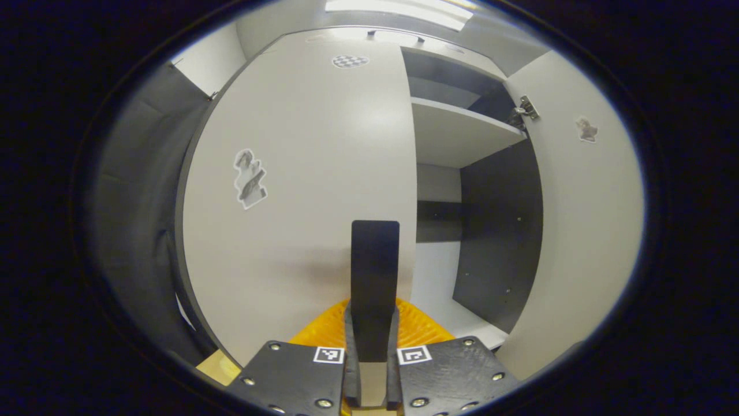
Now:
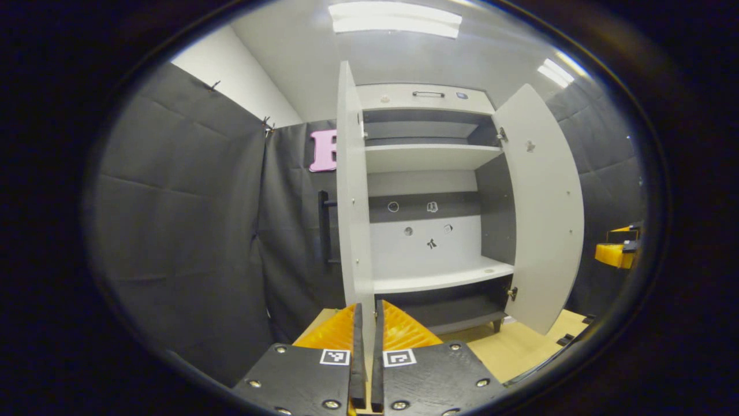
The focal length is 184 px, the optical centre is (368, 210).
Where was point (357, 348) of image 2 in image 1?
on the gripper
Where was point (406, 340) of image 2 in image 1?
on the gripper
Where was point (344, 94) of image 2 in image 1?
moved
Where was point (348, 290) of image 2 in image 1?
moved
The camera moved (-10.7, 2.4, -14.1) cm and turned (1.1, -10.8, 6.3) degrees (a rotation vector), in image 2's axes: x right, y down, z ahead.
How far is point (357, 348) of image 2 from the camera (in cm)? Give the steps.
In image 1: it moves with the camera, so can't triangulate
Estimated depth ≈ 6.9 cm
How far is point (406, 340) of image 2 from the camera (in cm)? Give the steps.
In image 1: it moves with the camera, so can't triangulate
Estimated depth ≈ 7.4 cm
